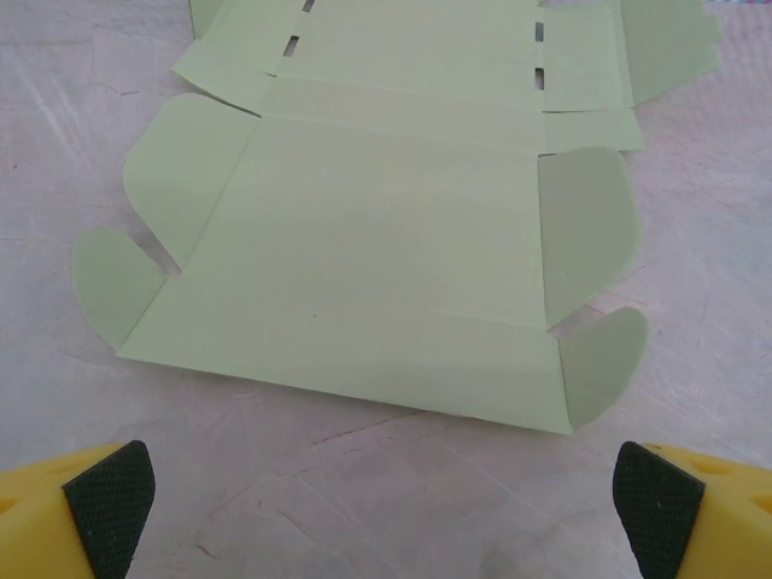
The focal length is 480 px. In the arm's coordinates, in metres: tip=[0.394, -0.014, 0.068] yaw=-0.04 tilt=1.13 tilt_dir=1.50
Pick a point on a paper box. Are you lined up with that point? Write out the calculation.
Paper box: at (386, 241)
Going straight down, the gripper lands at: (371, 528)
Offset right in the picture: about 0.006 m
Offset up in the picture: about 0.107 m
Picture right, in the arm's axes = (cos(yaw), sin(yaw)) = (cos(-0.04), sin(-0.04)) = (0.999, -0.040)
Picture up, in the arm's axes = (-sin(yaw), cos(yaw)) = (0.040, 0.999)
Move = offset right * picture right + offset up * picture up = 0.006 * (0.999, -0.040) + 0.107 * (0.040, 0.999) = (0.010, 0.107) m
Goal = tip + move = (0.394, -0.014) + (0.010, 0.107) = (0.404, 0.093) m
Distance to move = sqrt(0.010^2 + 0.107^2) = 0.107 m
Lined up (within 0.02 m)? 0.107 >= 0.02, so no
